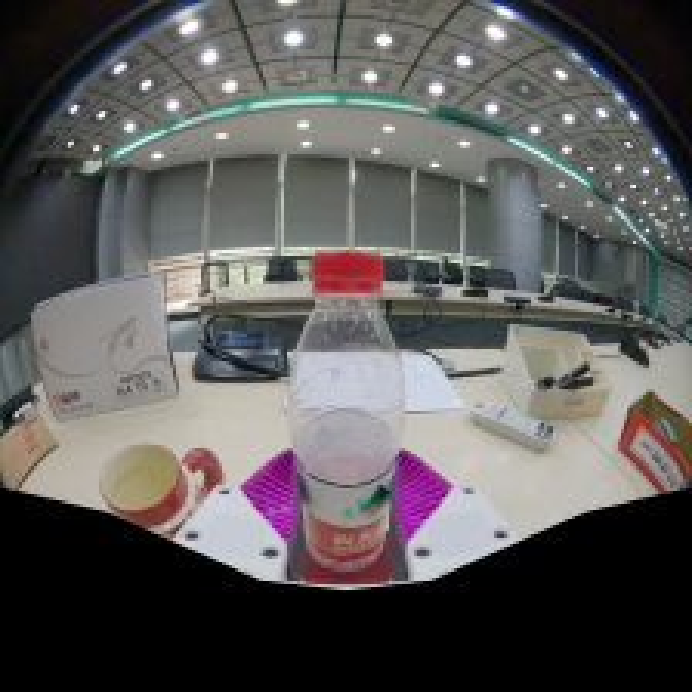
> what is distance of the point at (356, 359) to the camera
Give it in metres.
That's 0.10 metres.
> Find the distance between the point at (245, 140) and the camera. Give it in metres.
The point at (245, 140) sits about 3.23 metres away.
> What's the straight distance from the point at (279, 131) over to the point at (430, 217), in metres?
Best guess: 3.67 metres.
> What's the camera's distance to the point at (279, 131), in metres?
Estimated at 3.08 metres.
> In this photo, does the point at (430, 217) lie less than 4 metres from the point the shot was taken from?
No
